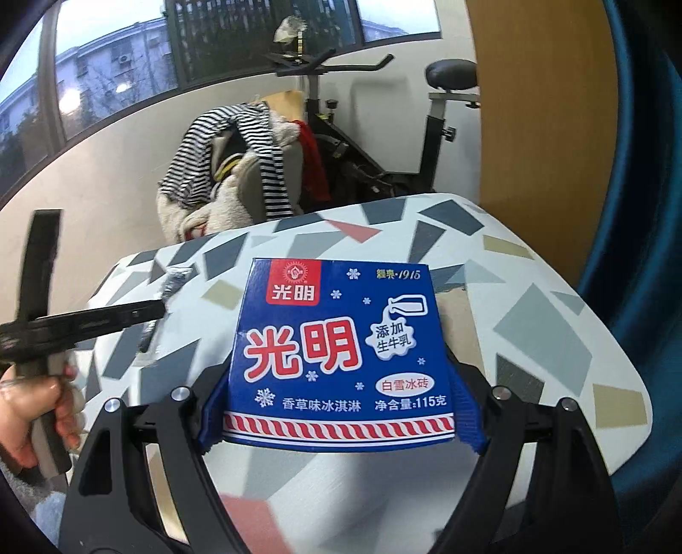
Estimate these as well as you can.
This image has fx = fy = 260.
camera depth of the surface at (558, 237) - 16 inches.
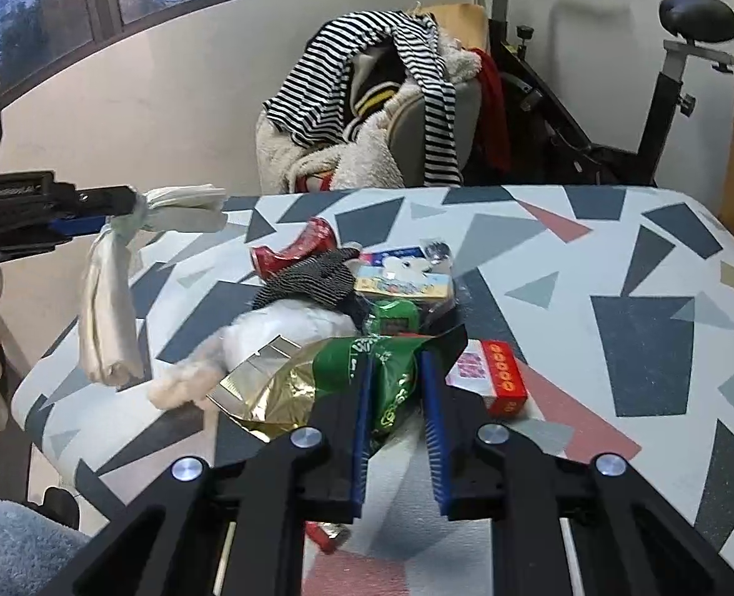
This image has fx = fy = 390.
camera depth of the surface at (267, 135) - 39 inches.
